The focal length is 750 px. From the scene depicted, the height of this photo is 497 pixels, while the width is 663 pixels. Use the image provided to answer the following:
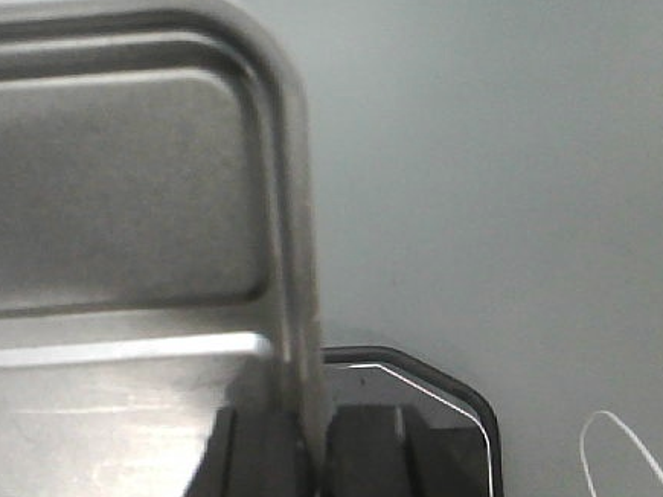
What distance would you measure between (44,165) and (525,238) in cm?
96.6

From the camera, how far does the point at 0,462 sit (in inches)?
4.96

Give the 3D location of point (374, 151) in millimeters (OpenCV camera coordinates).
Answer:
(59, -134, 1044)

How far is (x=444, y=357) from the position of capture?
1.031 meters

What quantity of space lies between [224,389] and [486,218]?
0.941 meters

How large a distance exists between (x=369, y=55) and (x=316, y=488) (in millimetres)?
831

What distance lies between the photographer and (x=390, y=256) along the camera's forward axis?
103.6cm

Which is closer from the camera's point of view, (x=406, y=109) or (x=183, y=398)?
(x=183, y=398)

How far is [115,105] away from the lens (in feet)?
0.418

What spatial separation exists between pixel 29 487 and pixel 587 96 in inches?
41.62

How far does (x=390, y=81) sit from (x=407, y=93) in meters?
0.025

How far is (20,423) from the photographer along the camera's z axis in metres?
0.125

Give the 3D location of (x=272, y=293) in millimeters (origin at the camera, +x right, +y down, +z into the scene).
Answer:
(-11, 8, 140)

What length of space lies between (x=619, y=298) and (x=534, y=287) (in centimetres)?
12.1

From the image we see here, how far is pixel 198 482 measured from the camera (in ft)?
0.322

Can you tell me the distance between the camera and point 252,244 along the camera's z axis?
13.6cm

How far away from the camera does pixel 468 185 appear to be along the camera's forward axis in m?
1.047

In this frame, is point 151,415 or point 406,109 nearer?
point 151,415

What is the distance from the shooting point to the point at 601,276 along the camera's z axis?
41.32 inches

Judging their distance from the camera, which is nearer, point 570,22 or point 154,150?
point 154,150

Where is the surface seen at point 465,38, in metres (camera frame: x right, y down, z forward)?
(0.185, -0.291, 1.058)
